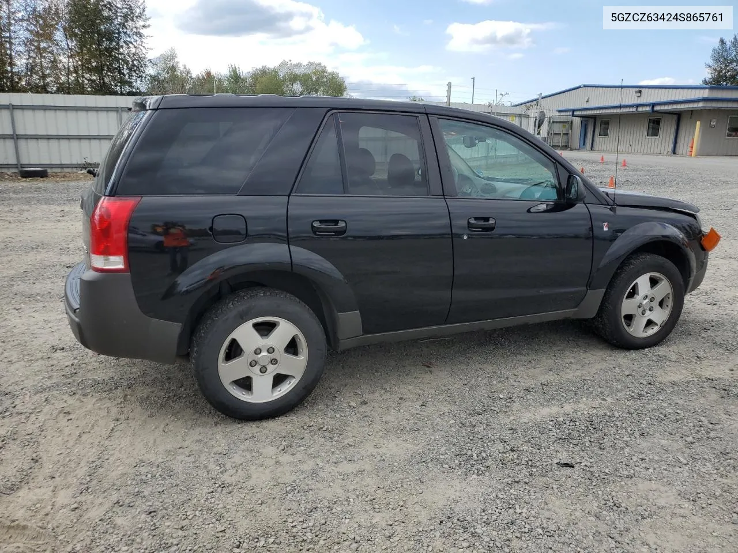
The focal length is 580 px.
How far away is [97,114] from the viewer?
17859mm

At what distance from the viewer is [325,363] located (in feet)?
12.7

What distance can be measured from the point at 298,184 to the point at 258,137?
1.14 ft

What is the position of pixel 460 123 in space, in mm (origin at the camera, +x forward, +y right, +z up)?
(3873, 612, 1019)

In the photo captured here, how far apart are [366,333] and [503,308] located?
38.8 inches

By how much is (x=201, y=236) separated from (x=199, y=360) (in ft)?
2.22

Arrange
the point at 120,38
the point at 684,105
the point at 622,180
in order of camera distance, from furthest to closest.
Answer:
the point at 684,105 → the point at 120,38 → the point at 622,180

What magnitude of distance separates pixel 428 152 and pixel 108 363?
270cm

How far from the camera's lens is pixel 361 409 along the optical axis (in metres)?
3.57

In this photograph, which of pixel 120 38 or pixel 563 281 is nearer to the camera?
pixel 563 281

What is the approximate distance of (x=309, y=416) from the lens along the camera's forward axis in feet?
11.4

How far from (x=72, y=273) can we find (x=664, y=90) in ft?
145

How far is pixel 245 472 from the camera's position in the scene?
9.47 ft

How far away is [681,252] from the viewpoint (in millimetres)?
4492

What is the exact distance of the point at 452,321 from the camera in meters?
3.81

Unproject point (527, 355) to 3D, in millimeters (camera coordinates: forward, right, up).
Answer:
(4406, 1199, -600)

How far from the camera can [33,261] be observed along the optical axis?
23.6ft

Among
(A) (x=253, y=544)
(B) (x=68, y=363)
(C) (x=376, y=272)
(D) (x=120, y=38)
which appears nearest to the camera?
(A) (x=253, y=544)

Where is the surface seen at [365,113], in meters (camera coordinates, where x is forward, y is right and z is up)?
(3.58, -0.02, 1.00)

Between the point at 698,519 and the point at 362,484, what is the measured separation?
4.88 feet

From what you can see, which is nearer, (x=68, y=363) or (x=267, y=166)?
(x=267, y=166)

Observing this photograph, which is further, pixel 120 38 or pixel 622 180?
pixel 120 38

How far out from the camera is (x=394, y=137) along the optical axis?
365 centimetres
